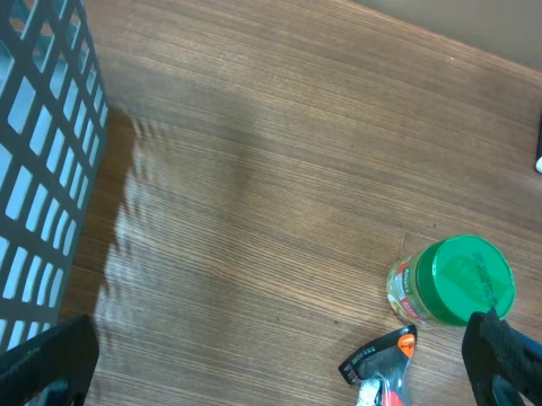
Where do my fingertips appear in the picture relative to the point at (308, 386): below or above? above
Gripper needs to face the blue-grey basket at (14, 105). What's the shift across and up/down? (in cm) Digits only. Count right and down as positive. (-12, -4)
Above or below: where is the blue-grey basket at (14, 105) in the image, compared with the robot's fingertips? above
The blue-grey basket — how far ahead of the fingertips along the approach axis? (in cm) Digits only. 10
